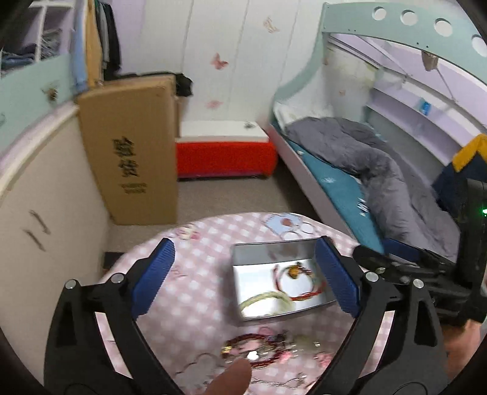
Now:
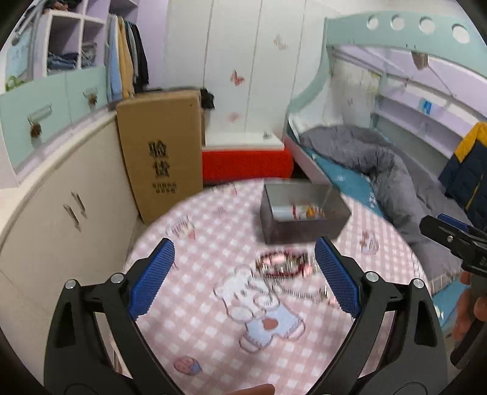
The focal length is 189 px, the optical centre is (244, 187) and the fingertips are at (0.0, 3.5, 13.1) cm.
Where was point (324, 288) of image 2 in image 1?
[302, 374]
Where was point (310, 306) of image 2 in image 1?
[284, 392]
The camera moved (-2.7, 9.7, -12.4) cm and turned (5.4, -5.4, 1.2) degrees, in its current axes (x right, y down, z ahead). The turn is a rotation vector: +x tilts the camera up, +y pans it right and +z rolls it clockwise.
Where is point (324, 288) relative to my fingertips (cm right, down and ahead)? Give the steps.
In image 1: (302, 374)
Lens distortion: too large to triangulate
Estimated depth ~ 23.5 cm
Right of the camera ~ 11.9 cm
Down from the camera ~ 15.2 cm
From the fingertips = (right, down, depth) - fingertips = (11.9, 15.2, 23.5) - (0.0, 3.5, 13.1) = (11.9, 11.7, 10.4) cm
Between the fingers? no
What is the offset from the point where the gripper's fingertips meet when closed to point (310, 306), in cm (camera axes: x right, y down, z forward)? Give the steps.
In image 1: (284, 392)
Lens distortion: too large to triangulate
Estimated depth ~ 21.1 cm
Right of the camera ~ 9.2 cm
Down from the camera ~ 16.5 cm
From the fingertips = (right, down, depth) - fingertips = (9.2, 16.5, 21.1) - (0.0, 3.5, 13.1) = (9.2, 13.0, 8.0) cm
Between the fingers? no
